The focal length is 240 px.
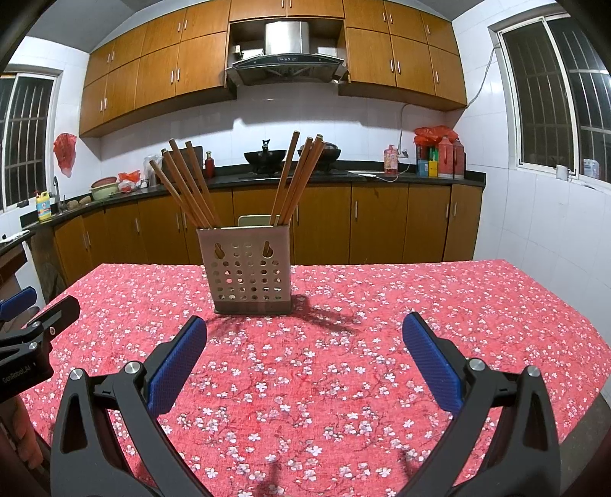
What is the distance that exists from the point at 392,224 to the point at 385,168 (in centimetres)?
63.8

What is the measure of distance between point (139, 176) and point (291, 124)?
1538mm

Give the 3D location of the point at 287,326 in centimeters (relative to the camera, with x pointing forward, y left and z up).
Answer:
(33.4, 2.6, -11.5)

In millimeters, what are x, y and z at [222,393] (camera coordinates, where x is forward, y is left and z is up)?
(213, 91, -160)

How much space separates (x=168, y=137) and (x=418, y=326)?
2.377m

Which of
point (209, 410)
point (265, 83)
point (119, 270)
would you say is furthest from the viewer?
point (265, 83)

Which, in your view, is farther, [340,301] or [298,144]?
[298,144]

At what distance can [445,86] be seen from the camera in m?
1.382

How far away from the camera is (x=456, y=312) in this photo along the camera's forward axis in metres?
0.336

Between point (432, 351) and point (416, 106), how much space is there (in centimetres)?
242.7

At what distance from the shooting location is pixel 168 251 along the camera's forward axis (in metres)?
1.527

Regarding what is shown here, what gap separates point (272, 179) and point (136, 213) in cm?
105.8

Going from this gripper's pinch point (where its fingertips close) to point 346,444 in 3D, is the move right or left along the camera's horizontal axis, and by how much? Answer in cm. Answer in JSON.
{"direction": "right", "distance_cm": 3.6}

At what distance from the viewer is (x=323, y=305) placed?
0.386m

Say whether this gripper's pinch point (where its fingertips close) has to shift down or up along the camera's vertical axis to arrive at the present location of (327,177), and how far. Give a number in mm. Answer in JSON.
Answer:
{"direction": "up", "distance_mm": 479}

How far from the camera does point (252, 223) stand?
36.7 cm

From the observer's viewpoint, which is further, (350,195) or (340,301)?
(350,195)

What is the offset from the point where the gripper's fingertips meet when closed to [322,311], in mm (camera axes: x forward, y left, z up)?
(242, -27, -64)

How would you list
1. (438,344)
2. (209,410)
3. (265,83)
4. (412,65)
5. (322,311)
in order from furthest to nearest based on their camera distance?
1. (265,83)
2. (412,65)
3. (322,311)
4. (209,410)
5. (438,344)

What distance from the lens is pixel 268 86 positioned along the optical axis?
1.685 meters

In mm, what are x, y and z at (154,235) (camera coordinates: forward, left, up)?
(1479, 1110, 93)

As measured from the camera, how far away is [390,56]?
1.304 metres

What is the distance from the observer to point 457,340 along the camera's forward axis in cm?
27.0

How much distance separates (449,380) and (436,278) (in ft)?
1.517

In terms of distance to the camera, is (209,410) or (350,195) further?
(350,195)

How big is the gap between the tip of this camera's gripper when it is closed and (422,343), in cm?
6.6

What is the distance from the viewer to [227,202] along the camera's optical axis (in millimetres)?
1446
